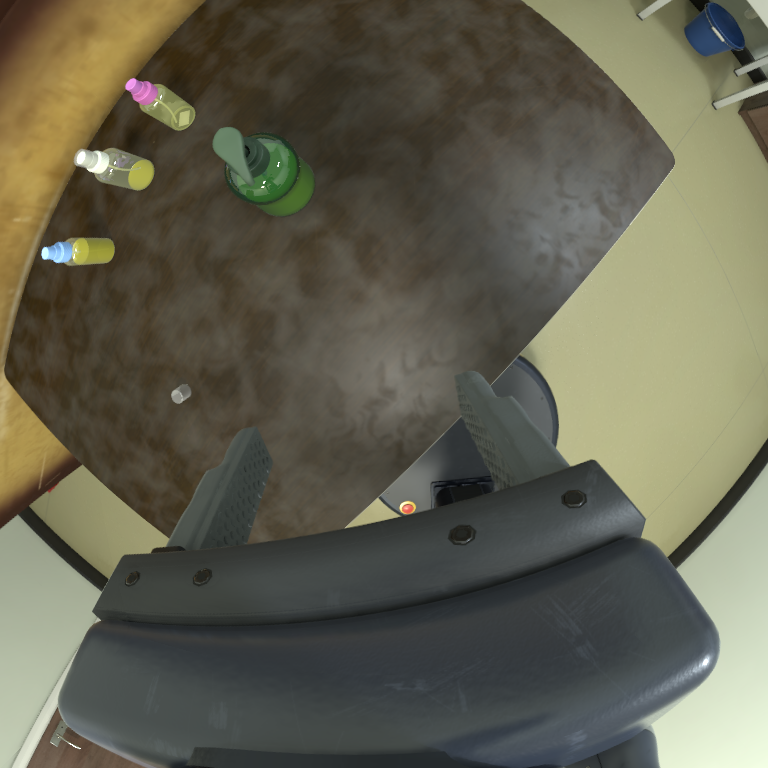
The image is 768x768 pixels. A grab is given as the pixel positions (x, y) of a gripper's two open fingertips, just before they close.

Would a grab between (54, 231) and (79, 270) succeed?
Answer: Yes

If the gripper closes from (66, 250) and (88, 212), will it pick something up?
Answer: No

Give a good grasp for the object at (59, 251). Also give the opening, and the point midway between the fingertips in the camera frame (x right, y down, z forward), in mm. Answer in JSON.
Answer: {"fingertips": [[64, 271], [67, 232]], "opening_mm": 43, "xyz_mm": [-341, -142, 276]}

